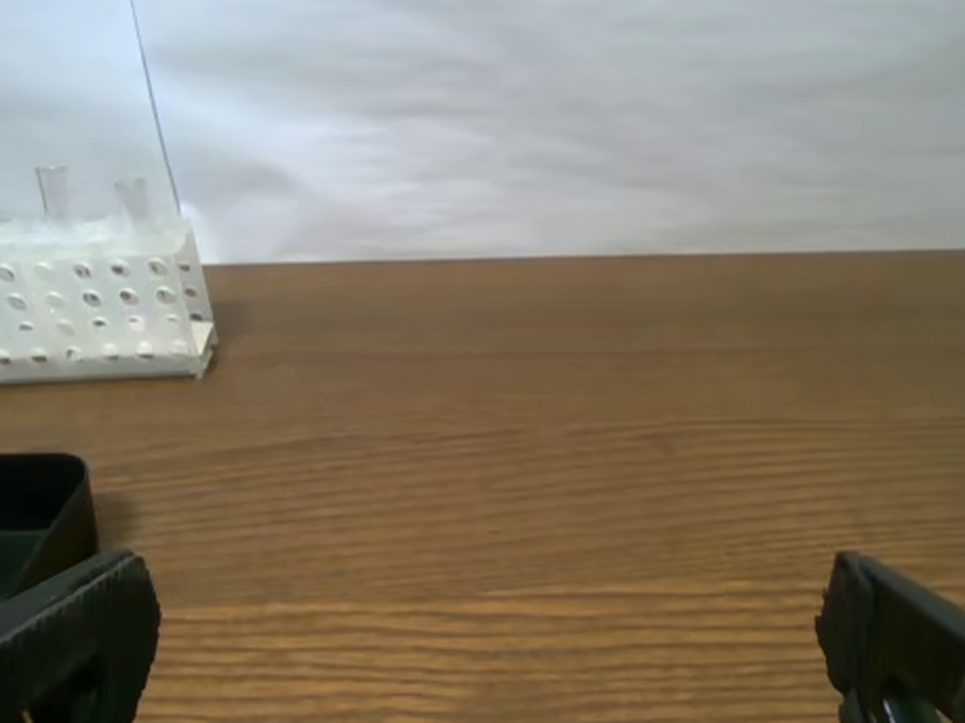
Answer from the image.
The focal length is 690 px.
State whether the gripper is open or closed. The gripper is open.
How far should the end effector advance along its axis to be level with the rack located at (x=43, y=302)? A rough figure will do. Close to 29 centimetres.
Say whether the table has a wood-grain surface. Yes, the table has a brown wood-grain surface.
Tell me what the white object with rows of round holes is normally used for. It is normally used for holding test tubes upright.
